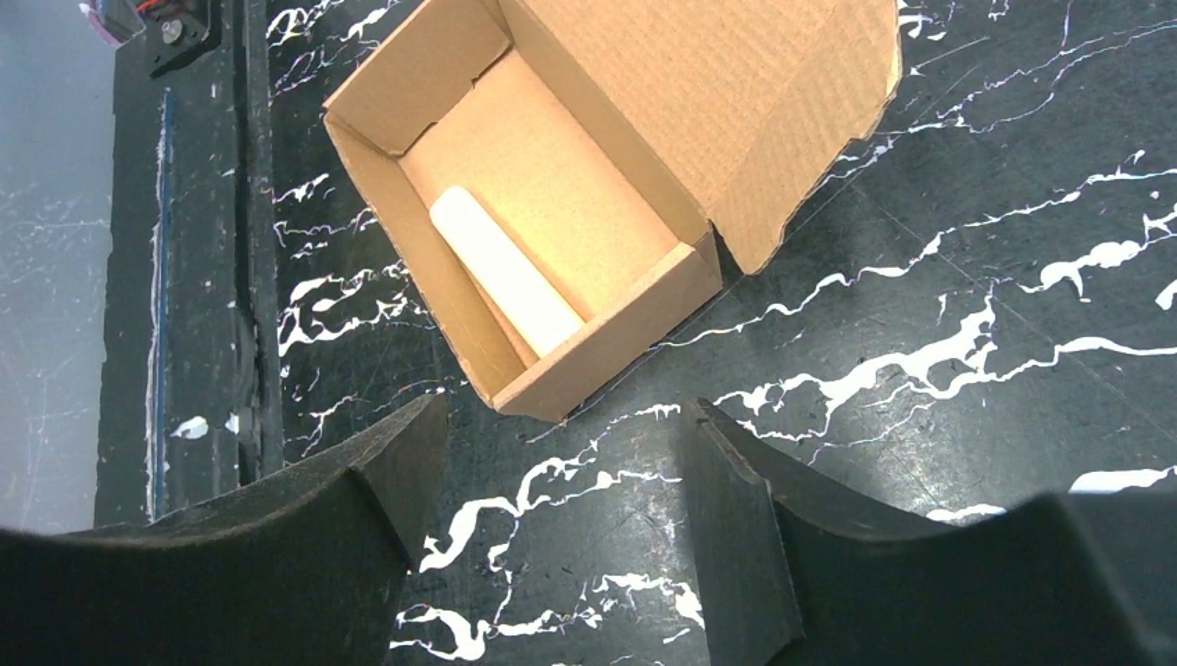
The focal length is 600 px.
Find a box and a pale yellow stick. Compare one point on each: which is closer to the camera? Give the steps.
Box: at (634, 121), depth ≈ 21.4 cm
Pale yellow stick: at (546, 319), depth ≈ 25.5 cm
Depths: 21.4 < 25.5
Closer to the camera: box
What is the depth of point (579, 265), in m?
0.271
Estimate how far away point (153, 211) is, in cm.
41.3
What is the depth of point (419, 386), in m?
0.293
